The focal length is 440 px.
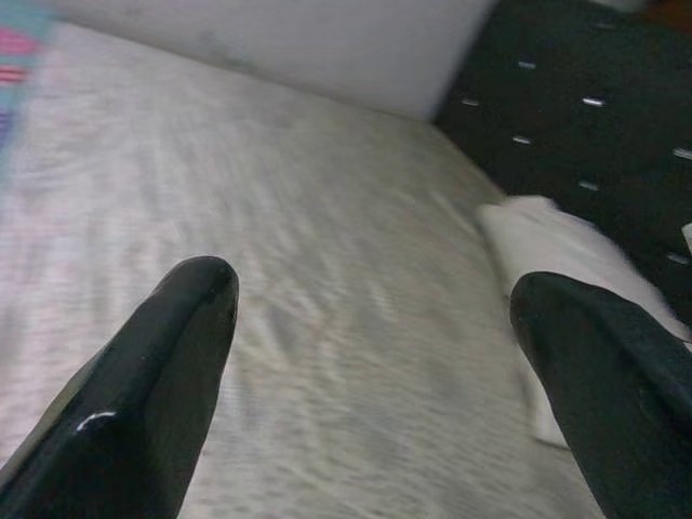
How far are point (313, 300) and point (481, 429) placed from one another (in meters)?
0.29

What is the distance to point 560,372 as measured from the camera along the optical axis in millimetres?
85

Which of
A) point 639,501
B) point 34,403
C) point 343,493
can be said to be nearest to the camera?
point 639,501

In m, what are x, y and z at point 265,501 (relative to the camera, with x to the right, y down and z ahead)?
(-0.079, 0.219, 0.402)

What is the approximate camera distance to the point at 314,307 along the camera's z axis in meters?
0.63

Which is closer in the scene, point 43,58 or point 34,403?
point 34,403

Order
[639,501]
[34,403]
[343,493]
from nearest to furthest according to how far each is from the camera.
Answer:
1. [639,501]
2. [34,403]
3. [343,493]

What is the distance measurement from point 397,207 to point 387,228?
12.2 centimetres

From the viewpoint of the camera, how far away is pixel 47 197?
22.89 inches

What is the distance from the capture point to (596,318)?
7.6 centimetres

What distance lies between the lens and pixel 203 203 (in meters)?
0.71

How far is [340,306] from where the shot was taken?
25.73 inches

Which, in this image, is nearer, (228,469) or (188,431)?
(188,431)

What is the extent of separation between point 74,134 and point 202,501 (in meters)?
0.61

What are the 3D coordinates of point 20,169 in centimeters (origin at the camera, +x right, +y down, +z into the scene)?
(-45.4, -12.7, 60.2)

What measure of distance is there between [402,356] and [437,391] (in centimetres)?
6.7

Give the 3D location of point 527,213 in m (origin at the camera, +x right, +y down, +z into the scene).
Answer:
(0.389, -0.106, 0.978)

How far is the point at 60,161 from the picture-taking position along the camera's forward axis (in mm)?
646

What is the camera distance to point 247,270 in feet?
2.06

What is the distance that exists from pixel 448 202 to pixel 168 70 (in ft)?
2.50

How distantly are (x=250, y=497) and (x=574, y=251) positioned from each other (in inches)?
27.72

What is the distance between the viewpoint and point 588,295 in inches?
3.26

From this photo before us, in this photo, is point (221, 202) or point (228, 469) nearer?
point (228, 469)
